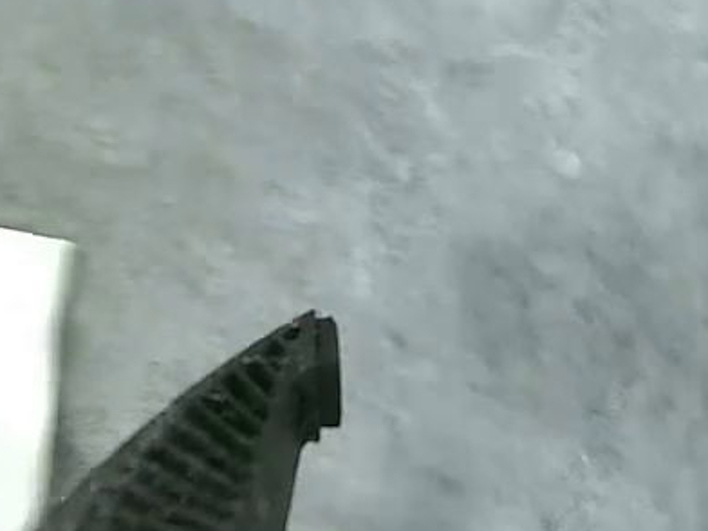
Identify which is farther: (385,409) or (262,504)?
(385,409)

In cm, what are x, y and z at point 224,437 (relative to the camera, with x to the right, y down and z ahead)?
(-1.6, 2.2, 10.6)

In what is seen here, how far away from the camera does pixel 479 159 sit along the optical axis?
0.569 feet

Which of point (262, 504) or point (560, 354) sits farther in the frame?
point (560, 354)

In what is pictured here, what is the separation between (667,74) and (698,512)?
0.095 metres

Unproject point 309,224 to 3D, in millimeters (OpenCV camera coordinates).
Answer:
(-9, -9, 174)

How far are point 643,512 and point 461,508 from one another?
0.130ft

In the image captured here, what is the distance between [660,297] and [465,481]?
0.190 ft

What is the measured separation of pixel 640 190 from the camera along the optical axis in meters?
0.174

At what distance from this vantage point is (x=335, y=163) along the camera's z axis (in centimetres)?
17.3

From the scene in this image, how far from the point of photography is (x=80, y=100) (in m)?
0.172

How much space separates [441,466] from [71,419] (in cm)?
7.8

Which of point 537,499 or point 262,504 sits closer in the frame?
point 262,504

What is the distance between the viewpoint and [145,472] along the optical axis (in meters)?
0.098

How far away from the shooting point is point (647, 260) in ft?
0.573

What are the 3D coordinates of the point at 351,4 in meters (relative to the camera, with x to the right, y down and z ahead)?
(-0.001, -0.055, 0.172)

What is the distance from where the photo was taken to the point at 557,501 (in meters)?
0.177

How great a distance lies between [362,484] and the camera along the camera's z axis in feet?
0.581

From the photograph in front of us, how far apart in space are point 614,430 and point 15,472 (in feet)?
0.414

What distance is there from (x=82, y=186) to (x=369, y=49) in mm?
66

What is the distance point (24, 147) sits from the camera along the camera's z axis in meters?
0.173
